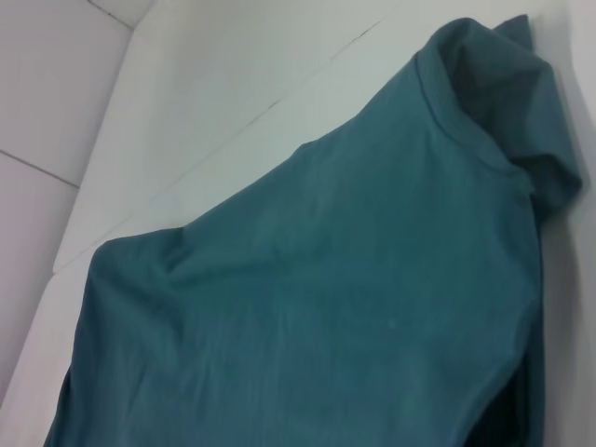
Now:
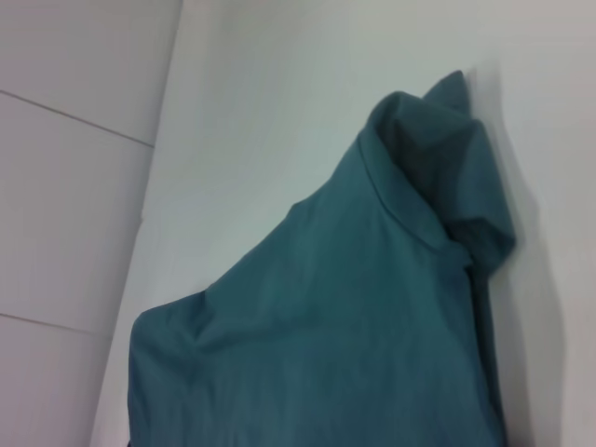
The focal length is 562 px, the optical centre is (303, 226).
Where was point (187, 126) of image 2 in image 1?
[121, 180]
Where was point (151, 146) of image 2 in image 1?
[76, 187]
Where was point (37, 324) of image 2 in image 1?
out of view
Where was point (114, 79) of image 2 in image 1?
[43, 107]
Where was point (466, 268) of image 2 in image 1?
moved
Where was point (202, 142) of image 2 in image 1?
[136, 208]
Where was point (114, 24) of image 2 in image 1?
[52, 47]
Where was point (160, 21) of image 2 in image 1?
[106, 50]
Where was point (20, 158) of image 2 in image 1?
out of view
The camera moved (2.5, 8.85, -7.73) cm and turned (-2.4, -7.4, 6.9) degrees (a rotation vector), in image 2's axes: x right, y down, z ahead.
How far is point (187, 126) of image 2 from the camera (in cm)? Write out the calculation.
Match in image 1: (121, 180)
Lens distortion: small
Without the rotation = (121, 180) rotated by (2.4, 7.4, -6.9) degrees = (192, 175)
Parallax in y = 175 − 126 = 49 px
Pixels from centre = 175 − 226 = -51 px
Depth = (focal length × move down − pixels from centre × move ahead) / parallax = (562 × 8.85 − (-51) × (-7.73)) / 49 = (4973.7 − 394.23) / 49 = 4579.47 / 49 = 93.5 cm
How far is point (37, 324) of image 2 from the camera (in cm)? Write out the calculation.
Match in image 1: out of view, so can't triangulate
Depth ≈ 97.6 cm
